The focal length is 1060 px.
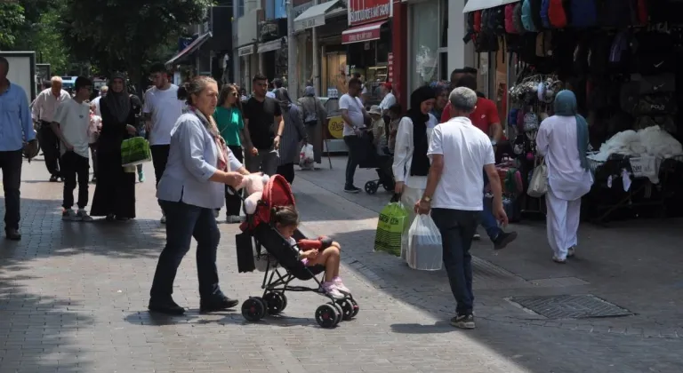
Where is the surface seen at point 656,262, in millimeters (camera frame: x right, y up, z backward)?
(3042, -734, -10203)

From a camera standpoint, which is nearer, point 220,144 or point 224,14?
point 220,144

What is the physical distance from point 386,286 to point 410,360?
8.72 ft

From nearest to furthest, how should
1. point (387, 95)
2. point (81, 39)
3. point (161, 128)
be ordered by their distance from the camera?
point (161, 128)
point (387, 95)
point (81, 39)

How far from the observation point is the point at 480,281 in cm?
955

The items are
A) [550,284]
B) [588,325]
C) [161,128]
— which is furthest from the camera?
[161,128]

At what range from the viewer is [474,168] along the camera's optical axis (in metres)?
7.71

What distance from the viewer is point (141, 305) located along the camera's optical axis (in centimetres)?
830

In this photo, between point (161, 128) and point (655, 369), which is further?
point (161, 128)

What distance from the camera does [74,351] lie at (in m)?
6.79

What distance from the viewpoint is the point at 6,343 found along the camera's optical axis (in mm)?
6961

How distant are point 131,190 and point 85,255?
2628 mm

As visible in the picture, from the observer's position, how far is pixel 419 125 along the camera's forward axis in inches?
387

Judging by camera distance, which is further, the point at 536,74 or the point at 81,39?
the point at 81,39

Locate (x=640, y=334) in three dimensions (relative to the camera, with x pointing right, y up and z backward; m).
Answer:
(2.16, -1.07, -7.62)

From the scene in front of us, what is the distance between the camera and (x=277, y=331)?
24.5ft

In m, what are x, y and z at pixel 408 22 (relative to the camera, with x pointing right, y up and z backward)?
(1.43, 3.50, -22.55)

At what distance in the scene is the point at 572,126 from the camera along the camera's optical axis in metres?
10.2

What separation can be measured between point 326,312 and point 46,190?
1105 cm

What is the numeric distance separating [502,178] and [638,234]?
1.68 m

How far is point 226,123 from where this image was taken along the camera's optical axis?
1275cm

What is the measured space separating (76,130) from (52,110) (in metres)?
6.23

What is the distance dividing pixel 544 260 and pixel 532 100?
305cm
